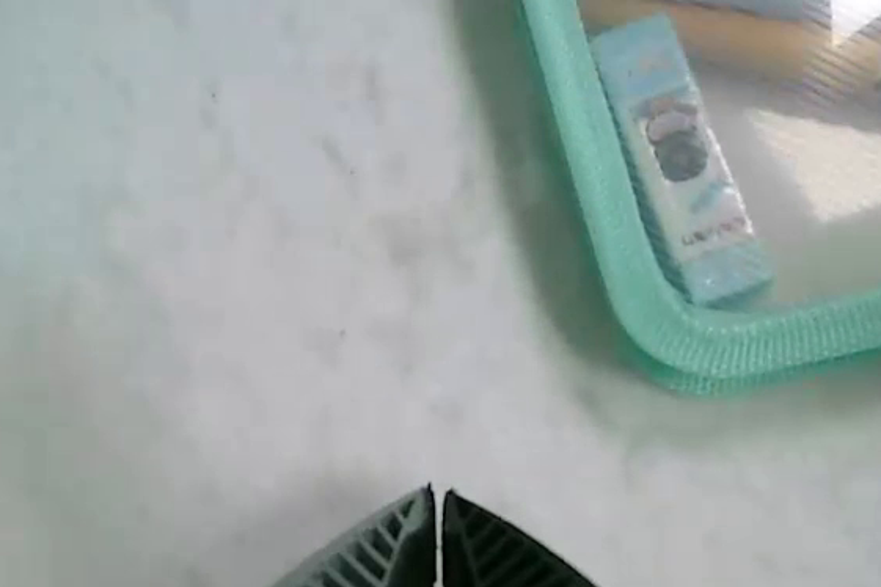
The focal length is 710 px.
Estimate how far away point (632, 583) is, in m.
0.14
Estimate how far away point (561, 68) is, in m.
0.16
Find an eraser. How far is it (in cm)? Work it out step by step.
Location: (712, 255)
Edges: (634, 180), (718, 146)
Apparent size = sqrt((718 - 634)**2 + (180 - 146)**2) = 91 px
Actual size ~ 1.9 cm
Distance from the camera = focal length * actual size / apparent size = 710 * 1.9 / 91 = 14.8 cm
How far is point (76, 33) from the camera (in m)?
0.18
